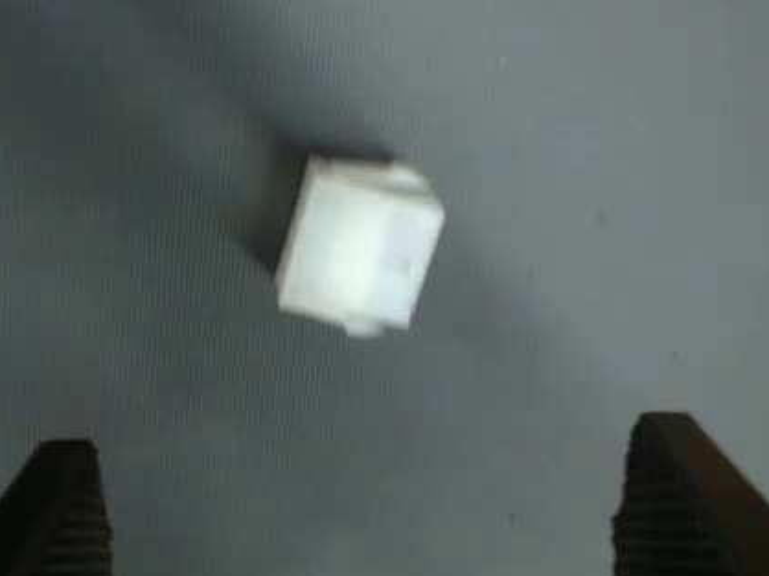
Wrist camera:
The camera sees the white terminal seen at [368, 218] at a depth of 18.7 cm.
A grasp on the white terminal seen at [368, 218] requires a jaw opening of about 2.4 cm.
